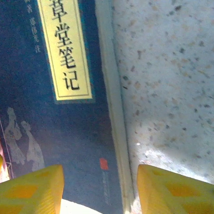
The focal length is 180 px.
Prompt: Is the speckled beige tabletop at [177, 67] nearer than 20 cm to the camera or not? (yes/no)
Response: yes

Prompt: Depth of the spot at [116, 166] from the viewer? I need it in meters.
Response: Approximately 0.102 m.

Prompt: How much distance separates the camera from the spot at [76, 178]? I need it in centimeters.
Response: The depth is 12.0 cm.

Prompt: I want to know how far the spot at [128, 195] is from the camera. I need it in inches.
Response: I'd say 4.3 in.

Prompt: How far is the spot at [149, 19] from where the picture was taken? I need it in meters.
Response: 0.093 m.

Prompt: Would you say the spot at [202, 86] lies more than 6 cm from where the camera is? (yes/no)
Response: yes

